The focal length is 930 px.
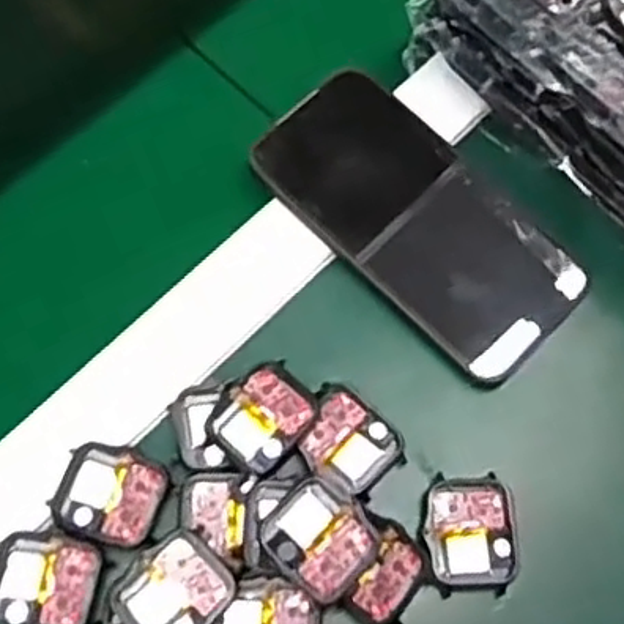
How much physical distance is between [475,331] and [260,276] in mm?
101

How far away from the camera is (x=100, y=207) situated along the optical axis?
0.467 metres

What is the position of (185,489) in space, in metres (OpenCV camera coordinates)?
(-0.053, 0.074, 0.397)

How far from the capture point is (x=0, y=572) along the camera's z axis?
1.269ft

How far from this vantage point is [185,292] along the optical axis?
434mm

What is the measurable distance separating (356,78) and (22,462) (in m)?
0.237

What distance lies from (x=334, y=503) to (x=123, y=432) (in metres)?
0.097

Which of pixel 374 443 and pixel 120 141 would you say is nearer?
pixel 374 443

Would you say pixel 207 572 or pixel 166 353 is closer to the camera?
pixel 207 572

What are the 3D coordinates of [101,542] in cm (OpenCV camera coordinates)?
(-8.6, 9.4, 39.0)

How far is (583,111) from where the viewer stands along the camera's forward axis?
0.397 metres

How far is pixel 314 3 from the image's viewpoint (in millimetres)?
487

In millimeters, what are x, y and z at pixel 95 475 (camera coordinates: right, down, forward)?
(-91, 68, 399)

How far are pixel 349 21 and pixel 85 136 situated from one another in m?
0.149

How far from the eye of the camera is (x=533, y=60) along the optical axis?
1.320ft

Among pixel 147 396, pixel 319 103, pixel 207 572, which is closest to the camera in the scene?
pixel 207 572

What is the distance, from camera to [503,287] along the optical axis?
423 mm

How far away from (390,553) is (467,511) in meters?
0.038

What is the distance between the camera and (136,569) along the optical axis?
1.250ft

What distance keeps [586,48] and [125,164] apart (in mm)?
228

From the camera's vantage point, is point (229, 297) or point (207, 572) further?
point (229, 297)

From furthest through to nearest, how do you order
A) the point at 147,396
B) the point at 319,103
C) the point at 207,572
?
the point at 319,103, the point at 147,396, the point at 207,572

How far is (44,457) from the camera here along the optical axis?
0.404 metres
